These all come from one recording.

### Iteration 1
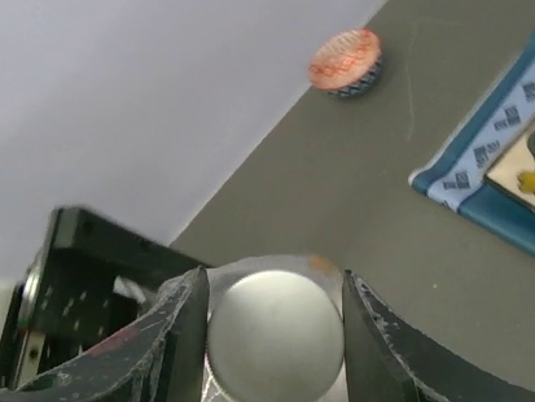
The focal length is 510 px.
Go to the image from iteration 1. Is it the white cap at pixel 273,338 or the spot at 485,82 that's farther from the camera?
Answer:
the spot at 485,82
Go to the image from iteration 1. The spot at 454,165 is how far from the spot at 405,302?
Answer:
0.185 metres

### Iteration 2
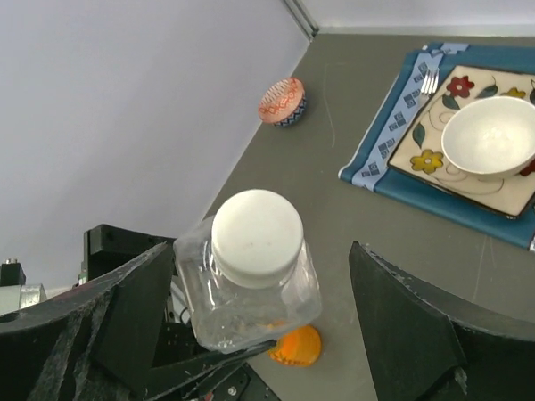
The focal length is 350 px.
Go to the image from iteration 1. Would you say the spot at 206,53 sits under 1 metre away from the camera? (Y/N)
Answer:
Y

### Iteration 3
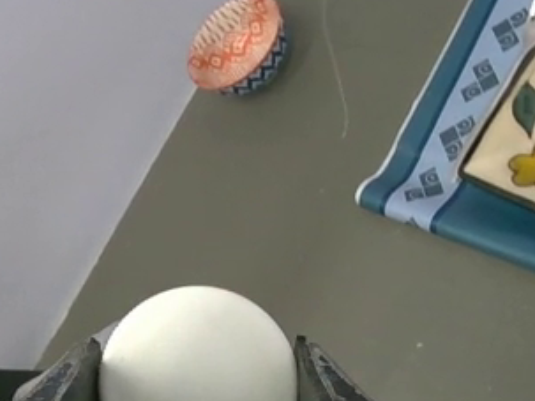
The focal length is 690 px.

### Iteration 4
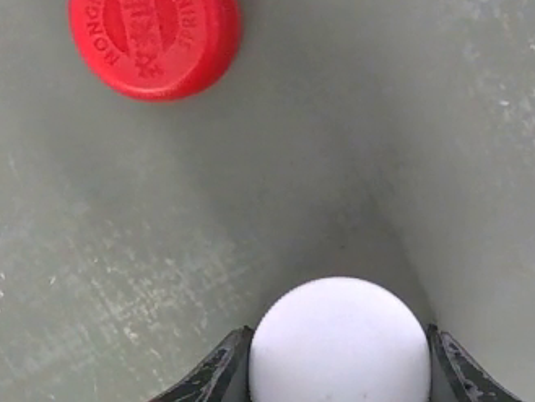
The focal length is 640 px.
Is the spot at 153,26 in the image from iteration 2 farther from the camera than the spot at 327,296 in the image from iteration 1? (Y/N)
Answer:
Y
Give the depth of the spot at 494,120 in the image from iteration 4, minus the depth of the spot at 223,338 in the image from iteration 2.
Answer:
-0.057 metres

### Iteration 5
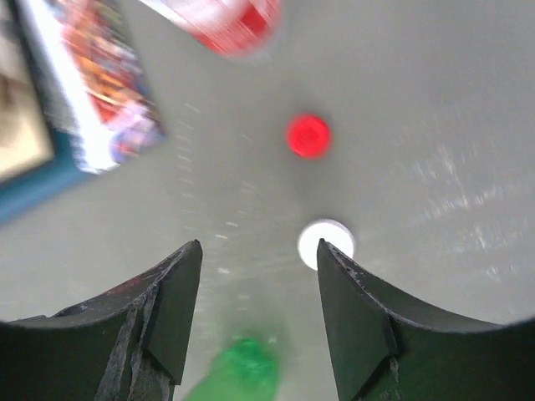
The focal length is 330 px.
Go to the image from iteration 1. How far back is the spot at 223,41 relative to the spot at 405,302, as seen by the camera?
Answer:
0.229 metres
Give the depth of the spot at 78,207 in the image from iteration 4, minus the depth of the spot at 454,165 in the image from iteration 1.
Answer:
-0.467 metres
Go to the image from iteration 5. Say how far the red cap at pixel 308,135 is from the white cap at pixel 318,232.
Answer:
0.074 metres
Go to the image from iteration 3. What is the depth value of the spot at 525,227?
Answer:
0.522 metres
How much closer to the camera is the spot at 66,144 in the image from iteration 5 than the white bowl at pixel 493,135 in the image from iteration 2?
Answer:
0.152 metres
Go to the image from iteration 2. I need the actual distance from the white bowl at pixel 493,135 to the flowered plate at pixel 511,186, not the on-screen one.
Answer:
0.074 metres
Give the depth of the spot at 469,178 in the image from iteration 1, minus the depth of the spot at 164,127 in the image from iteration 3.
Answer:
-0.271 metres
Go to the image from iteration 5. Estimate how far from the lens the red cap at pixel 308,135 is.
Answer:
0.247 metres
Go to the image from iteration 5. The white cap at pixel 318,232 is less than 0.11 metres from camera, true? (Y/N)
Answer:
N
